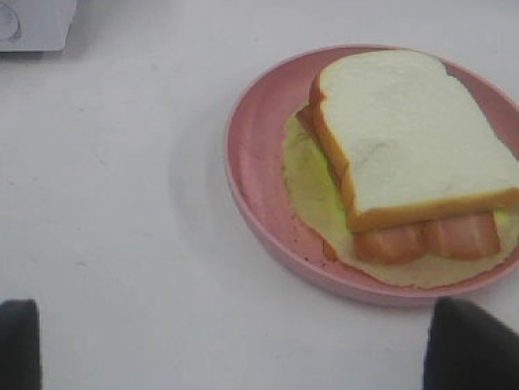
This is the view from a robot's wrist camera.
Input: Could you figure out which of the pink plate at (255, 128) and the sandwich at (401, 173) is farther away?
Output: pink plate
